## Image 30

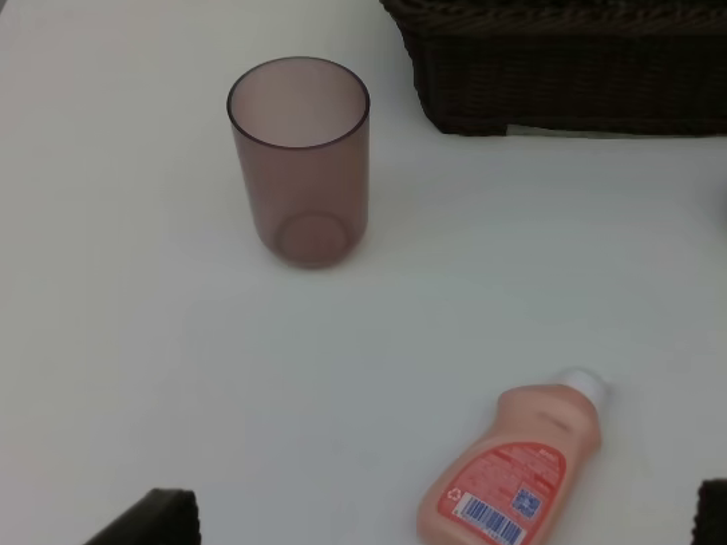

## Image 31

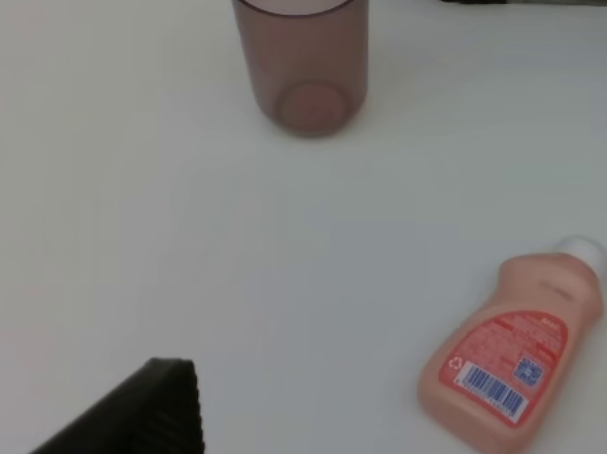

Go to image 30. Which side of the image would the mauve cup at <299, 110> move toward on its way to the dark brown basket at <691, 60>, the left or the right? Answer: right
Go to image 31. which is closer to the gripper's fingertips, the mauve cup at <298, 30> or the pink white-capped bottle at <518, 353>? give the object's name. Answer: the pink white-capped bottle
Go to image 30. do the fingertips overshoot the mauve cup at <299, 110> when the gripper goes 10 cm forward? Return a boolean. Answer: false
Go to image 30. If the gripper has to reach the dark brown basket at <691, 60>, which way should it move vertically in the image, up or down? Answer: up
